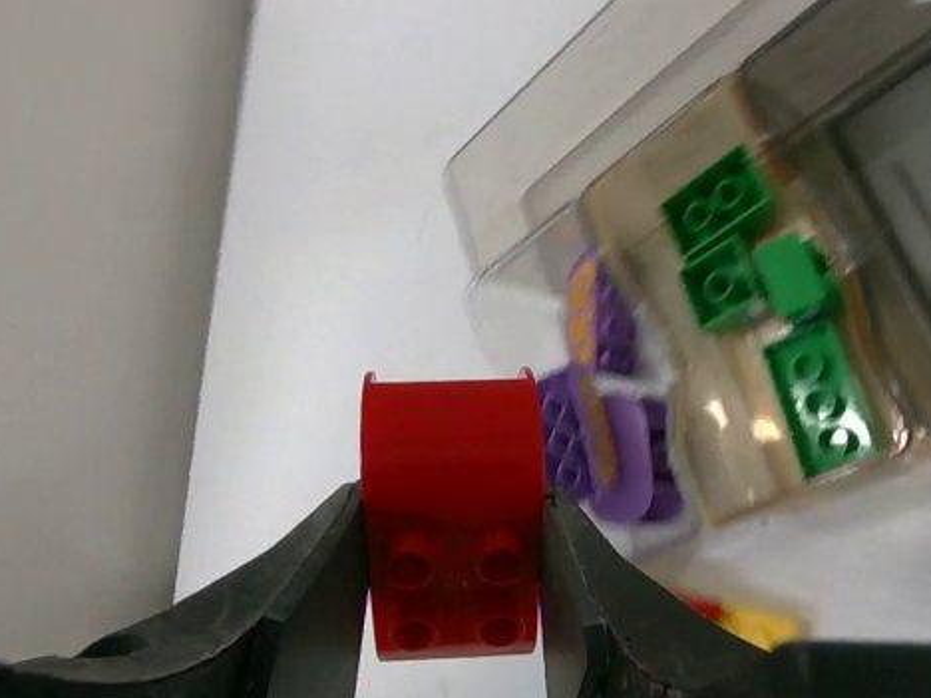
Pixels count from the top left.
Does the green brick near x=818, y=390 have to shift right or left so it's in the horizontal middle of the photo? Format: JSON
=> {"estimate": "left"}
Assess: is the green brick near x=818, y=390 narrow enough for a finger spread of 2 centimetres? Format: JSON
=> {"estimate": false}
